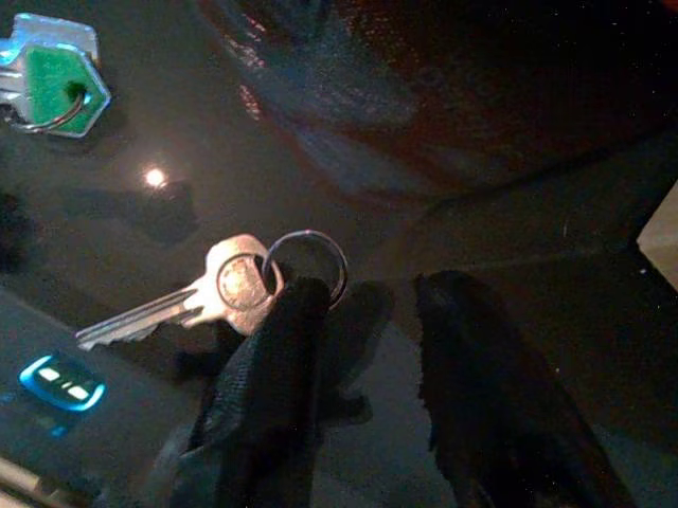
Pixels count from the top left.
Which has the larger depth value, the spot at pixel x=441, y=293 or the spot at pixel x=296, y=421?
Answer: the spot at pixel x=441, y=293
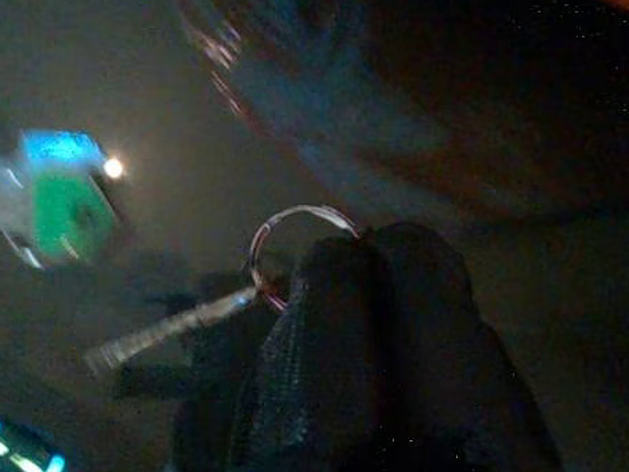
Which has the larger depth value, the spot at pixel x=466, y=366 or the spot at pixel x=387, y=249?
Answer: the spot at pixel x=387, y=249
